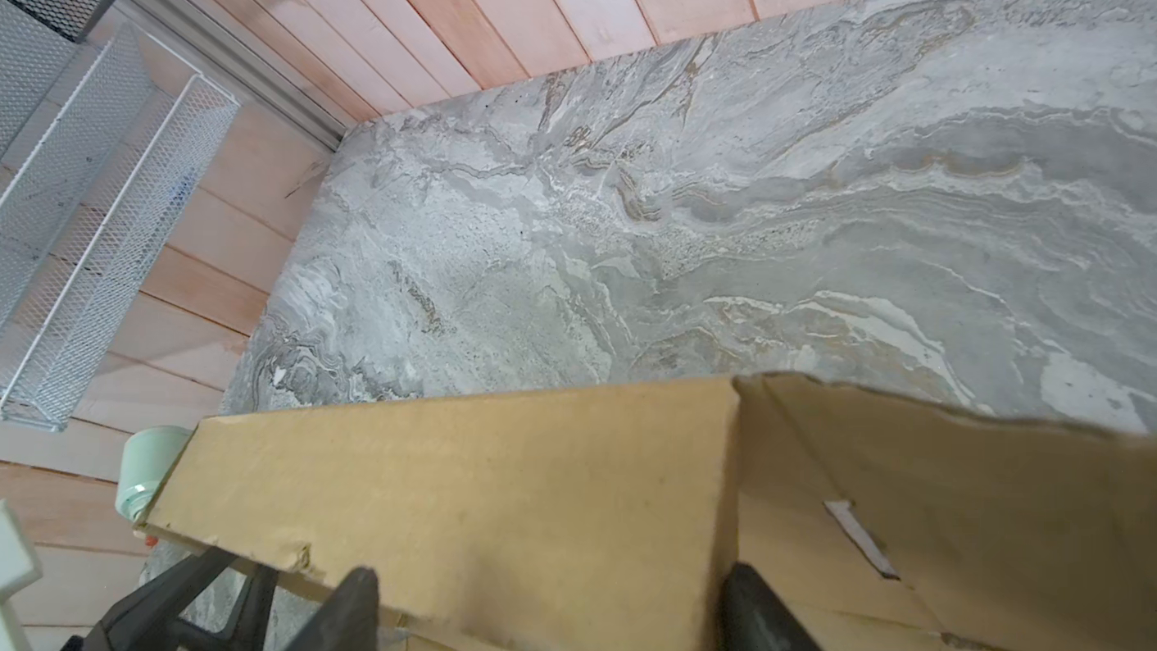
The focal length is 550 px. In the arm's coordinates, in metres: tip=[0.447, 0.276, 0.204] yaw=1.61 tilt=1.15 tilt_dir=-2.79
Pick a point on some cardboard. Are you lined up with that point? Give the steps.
Cardboard: at (538, 515)
Where the gripper would land if lowered vertically: (541, 596)
Gap right in the picture ≈ -0.002 m
Gap up in the picture ≈ 0.014 m
Picture right, in the arm's axes = (cos(yaw), sin(yaw)) = (cos(1.61), sin(1.61)) = (-0.039, 0.999)
Picture up, in the arm's axes = (-sin(yaw), cos(yaw)) = (-0.999, -0.039)
Move = gap right × picture right + gap up × picture up = -0.002 × (-0.039, 0.999) + 0.014 × (-0.999, -0.039) = (-0.014, -0.003) m
New position = tip + move = (0.447, 0.276) + (-0.014, -0.003) = (0.433, 0.273) m
Distance to move = √((-0.014)² + (-0.003)²) = 0.014 m
Lined up (within 0.02 m)? 0.014 < 0.02, so yes
